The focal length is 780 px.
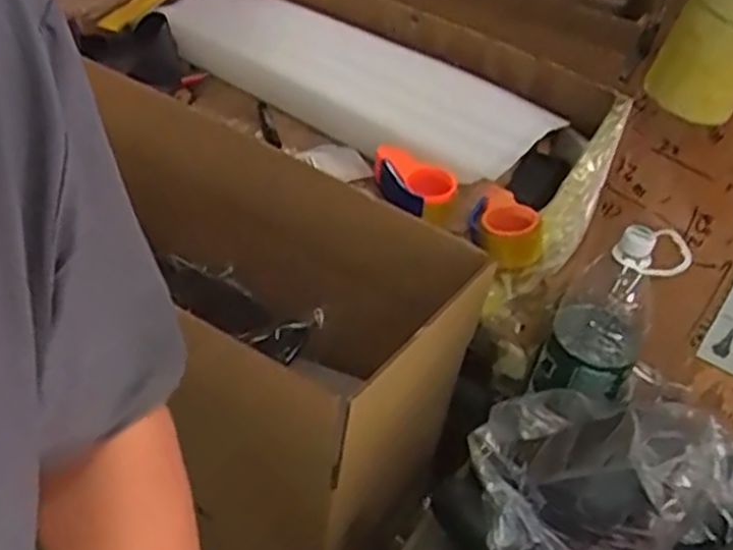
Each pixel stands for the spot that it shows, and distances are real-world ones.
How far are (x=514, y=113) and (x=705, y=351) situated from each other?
1.399ft

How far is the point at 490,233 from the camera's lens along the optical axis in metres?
1.034

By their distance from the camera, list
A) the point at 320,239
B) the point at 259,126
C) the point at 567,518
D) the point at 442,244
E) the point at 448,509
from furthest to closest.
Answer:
the point at 259,126
the point at 320,239
the point at 442,244
the point at 448,509
the point at 567,518

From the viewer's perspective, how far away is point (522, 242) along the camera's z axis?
3.341 ft

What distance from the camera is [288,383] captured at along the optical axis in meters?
0.734

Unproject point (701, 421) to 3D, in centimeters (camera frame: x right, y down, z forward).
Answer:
(30.8, 13.4, 71.8)

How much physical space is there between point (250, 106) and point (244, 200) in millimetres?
273

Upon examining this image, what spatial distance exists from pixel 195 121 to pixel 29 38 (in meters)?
0.904

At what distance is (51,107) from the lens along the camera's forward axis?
10.59 inches

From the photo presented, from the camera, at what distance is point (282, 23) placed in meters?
1.443

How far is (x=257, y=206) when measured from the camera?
1112 mm

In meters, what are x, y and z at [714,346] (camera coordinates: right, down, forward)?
(0.365, 0.075, 0.819)

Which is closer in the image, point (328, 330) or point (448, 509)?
point (448, 509)

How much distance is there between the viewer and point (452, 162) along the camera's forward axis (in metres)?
1.119

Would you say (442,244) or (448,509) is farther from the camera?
(442,244)

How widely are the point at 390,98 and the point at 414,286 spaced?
38.5 centimetres

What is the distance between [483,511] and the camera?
75.4 centimetres

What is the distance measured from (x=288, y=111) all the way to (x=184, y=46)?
300mm

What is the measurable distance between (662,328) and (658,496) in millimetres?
262

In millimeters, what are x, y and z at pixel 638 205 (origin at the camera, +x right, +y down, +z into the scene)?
(276, -71, 791)

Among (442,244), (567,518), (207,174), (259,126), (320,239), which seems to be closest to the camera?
(567,518)

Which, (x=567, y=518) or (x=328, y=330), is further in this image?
(x=328, y=330)

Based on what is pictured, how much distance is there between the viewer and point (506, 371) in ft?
3.284
